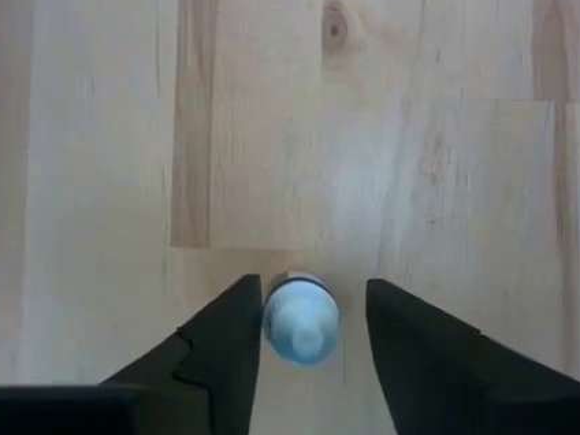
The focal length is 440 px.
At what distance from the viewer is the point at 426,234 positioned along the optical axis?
0.441ft

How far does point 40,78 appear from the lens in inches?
5.15

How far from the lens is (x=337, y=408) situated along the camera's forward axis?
132 millimetres

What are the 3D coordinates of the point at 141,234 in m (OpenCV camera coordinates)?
(-0.044, 0.005, 0.131)

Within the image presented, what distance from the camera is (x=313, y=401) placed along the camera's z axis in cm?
13.2

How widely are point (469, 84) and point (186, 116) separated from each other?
87 millimetres

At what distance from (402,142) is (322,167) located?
0.084 feet

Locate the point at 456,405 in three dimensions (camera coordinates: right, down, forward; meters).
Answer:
(0.024, 0.027, 0.065)

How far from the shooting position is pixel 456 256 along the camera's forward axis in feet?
0.442

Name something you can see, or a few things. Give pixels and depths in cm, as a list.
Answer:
- bench [450, 145]: 13.6 cm
- tiny bottle [300, 324]: 9.4 cm

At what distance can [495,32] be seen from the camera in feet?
0.450

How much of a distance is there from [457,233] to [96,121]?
114 mm

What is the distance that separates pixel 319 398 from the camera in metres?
0.132

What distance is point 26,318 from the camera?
0.423 ft

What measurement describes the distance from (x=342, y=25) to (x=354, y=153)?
0.040 meters
